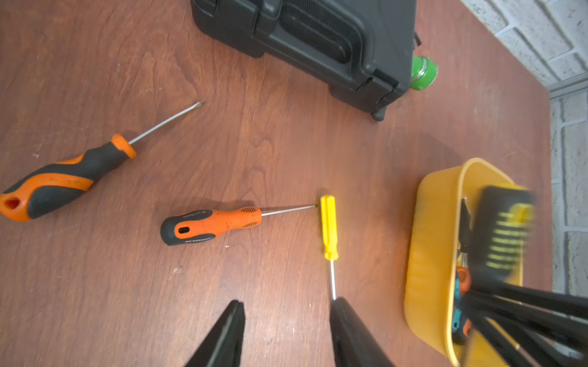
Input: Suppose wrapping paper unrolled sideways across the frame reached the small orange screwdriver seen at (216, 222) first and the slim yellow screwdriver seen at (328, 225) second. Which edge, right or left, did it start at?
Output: left
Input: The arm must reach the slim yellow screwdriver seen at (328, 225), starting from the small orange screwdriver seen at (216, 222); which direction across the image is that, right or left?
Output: right
